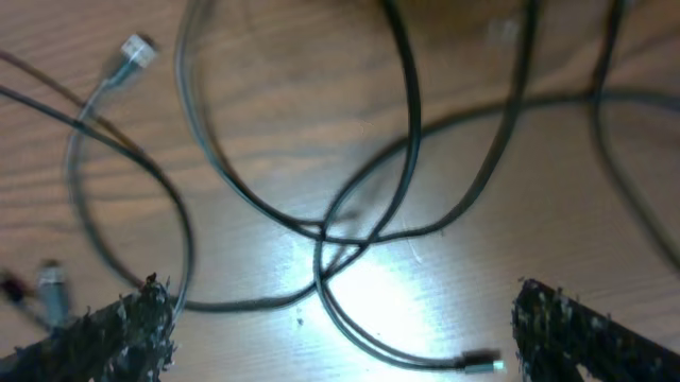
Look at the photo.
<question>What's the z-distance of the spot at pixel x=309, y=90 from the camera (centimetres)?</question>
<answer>20.8 centimetres</answer>
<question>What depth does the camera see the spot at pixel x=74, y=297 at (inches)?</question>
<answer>9.9 inches</answer>
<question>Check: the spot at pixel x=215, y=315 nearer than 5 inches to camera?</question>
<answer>no</answer>
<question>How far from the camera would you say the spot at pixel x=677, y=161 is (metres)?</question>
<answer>0.208 metres</answer>
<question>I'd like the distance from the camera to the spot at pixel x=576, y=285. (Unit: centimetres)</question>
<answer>23.1 centimetres</answer>
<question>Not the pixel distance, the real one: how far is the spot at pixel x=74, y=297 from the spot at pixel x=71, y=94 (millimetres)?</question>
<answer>146 millimetres</answer>
